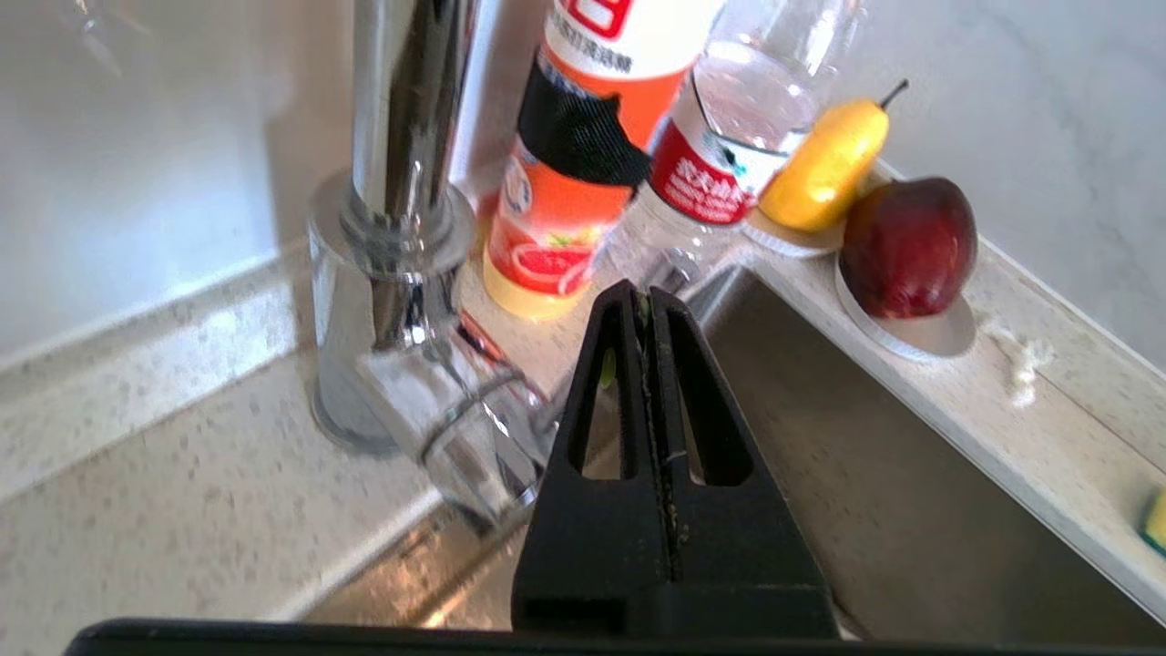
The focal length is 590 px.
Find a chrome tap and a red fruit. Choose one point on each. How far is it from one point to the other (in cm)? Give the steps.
Chrome tap: pixel (423, 397), depth ~ 17.0 cm
Red fruit: pixel (908, 244), depth ~ 33.9 cm
Offset across the image ~ 24.5 cm
Depth offset = 33.9 - 17.0 = 16.9 cm
Straight-line distance = sqrt(offset across the image**2 + depth offset**2) = sqrt(24.5**2 + 16.9**2) = 29.8 cm
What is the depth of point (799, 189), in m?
0.37
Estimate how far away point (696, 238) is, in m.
0.29
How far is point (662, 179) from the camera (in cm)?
27.3
